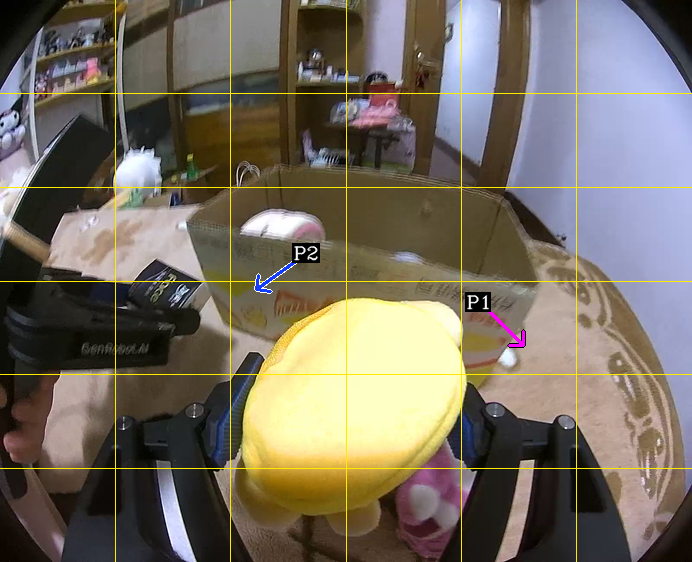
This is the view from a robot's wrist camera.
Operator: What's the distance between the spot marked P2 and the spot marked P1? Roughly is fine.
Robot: 25 centimetres
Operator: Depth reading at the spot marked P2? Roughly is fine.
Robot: 19 centimetres
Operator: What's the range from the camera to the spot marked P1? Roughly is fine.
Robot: 22 centimetres
